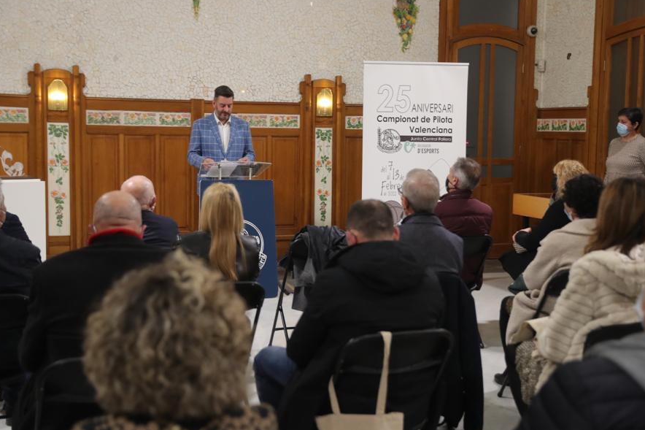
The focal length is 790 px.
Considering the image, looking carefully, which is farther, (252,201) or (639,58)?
(639,58)

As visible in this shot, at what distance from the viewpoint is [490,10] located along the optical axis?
8565mm

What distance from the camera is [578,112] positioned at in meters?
8.29

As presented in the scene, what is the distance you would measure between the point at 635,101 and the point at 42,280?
6682mm

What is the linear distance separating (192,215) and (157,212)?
13.3 inches

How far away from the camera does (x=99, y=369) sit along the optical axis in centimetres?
134

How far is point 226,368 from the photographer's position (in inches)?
53.1

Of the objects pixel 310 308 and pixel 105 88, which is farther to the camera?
pixel 105 88

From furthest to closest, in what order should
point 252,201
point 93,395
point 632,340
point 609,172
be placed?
point 609,172
point 252,201
point 93,395
point 632,340

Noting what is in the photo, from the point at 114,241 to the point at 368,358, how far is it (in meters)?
0.88

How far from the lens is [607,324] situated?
2.54 metres

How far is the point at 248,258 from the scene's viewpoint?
376 centimetres

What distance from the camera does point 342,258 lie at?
259 centimetres

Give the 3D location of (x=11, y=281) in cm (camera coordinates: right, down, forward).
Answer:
(-124, 26, 315)

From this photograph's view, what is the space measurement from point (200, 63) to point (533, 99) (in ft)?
12.2

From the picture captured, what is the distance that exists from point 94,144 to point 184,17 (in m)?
1.50

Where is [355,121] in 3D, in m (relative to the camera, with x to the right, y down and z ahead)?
(0.35, -0.99, 8.32)

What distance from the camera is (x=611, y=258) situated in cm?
260

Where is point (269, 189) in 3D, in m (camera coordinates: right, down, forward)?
(-0.39, -0.19, 5.88)

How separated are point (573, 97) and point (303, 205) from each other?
123 inches

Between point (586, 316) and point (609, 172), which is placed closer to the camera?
point (586, 316)

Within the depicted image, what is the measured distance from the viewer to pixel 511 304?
13.5 feet

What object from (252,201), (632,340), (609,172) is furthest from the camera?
(609,172)
